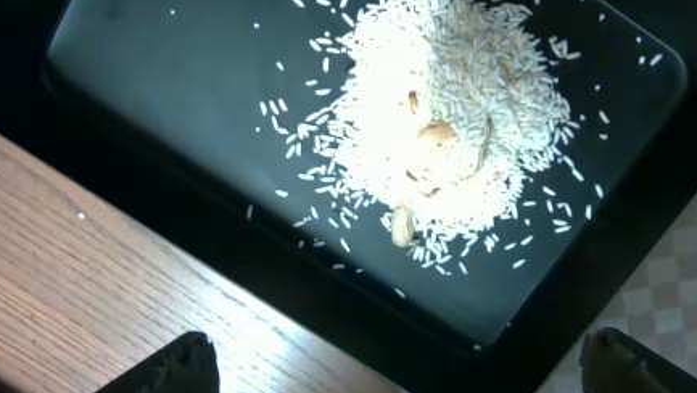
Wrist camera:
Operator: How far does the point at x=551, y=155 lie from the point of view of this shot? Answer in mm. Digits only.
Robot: 222
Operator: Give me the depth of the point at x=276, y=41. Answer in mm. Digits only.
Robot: 229
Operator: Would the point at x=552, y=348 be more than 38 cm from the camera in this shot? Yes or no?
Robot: no
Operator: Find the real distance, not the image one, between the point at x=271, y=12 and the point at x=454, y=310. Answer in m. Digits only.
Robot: 0.159
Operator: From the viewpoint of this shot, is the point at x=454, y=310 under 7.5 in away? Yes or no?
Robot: no
